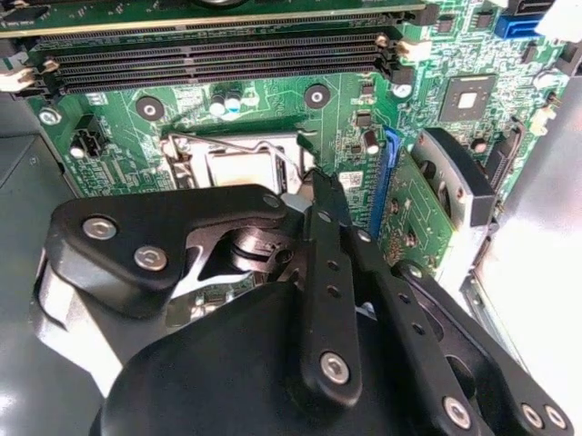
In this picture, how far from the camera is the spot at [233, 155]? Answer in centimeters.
17.8
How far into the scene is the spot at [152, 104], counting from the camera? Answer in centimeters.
16.2
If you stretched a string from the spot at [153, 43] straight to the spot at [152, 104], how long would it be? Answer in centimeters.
2.8
